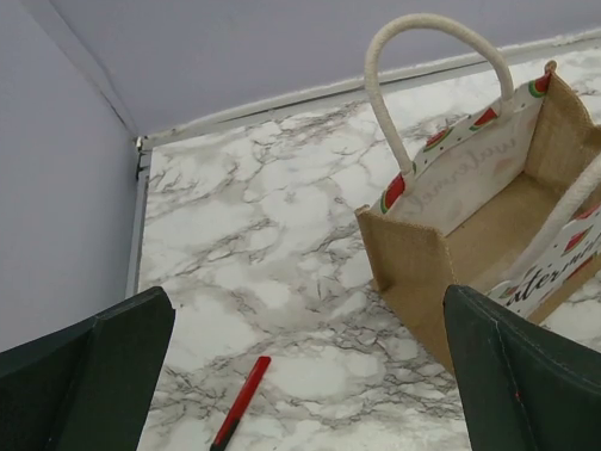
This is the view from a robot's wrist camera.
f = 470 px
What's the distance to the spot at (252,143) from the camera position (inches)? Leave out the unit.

25

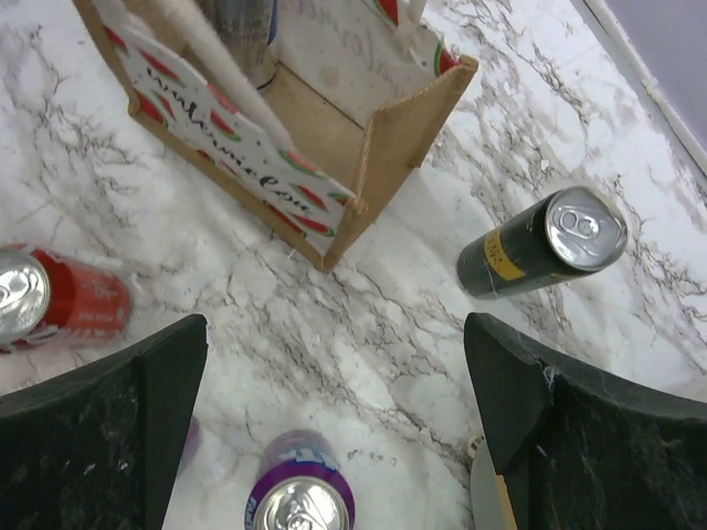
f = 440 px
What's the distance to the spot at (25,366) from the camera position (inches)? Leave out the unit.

13

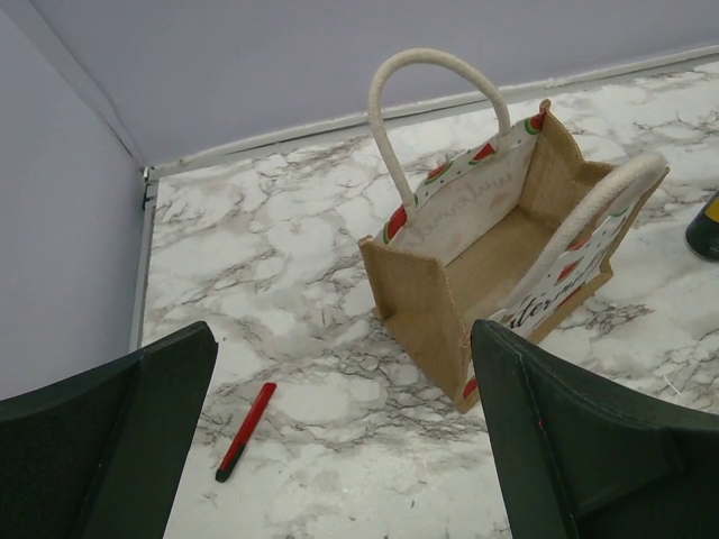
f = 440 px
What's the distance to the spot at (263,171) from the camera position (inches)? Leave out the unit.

24

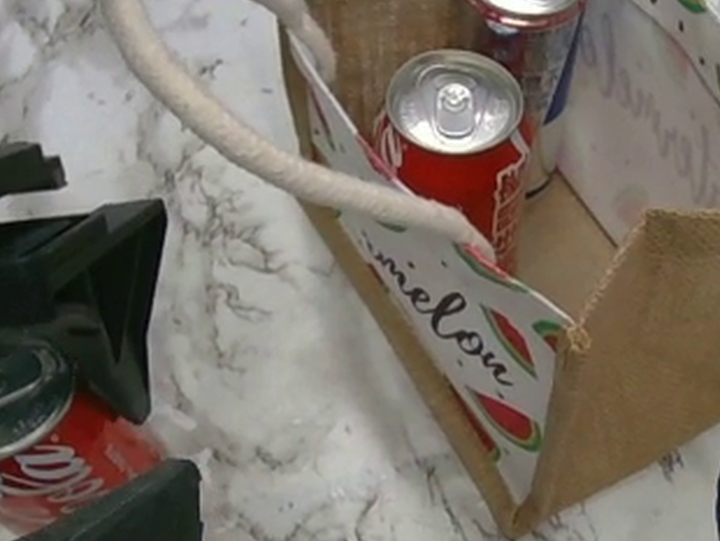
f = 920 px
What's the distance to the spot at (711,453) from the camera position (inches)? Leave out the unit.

16

